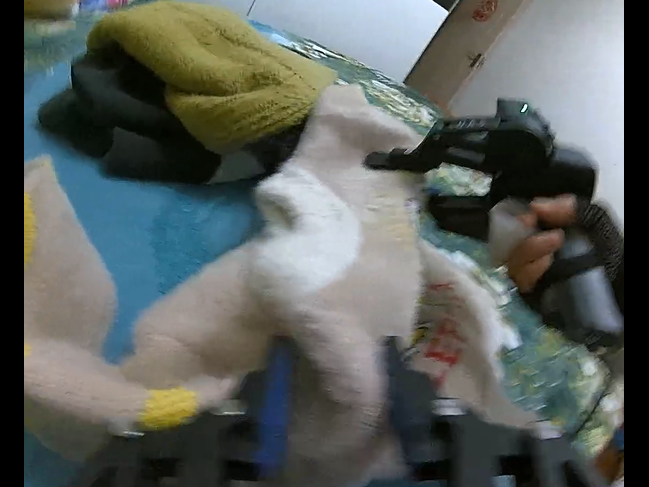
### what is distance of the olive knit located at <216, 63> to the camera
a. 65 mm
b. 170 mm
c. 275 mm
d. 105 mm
c. 275 mm

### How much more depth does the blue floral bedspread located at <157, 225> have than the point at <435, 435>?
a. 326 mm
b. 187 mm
b. 187 mm

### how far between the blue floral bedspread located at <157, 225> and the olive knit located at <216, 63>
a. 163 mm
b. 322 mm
a. 163 mm

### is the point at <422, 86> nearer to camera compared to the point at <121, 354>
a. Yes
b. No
b. No

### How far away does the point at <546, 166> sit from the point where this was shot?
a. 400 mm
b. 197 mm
b. 197 mm

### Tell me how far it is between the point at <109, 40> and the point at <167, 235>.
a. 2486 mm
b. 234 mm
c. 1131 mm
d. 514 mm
b. 234 mm

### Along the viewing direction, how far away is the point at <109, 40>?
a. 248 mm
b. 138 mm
a. 248 mm

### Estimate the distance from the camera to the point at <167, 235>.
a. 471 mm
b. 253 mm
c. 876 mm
b. 253 mm

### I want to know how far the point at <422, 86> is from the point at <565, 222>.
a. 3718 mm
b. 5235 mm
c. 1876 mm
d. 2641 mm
a. 3718 mm

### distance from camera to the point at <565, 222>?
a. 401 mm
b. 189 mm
b. 189 mm

